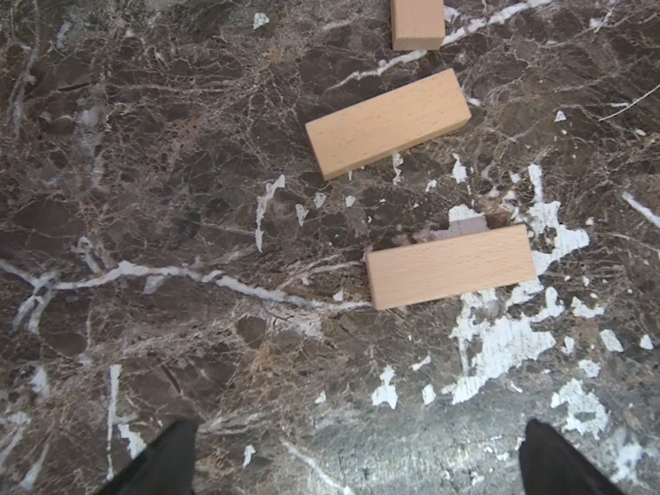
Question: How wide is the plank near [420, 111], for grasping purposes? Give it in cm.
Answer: 3.2 cm

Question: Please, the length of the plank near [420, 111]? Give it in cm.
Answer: 8.9 cm

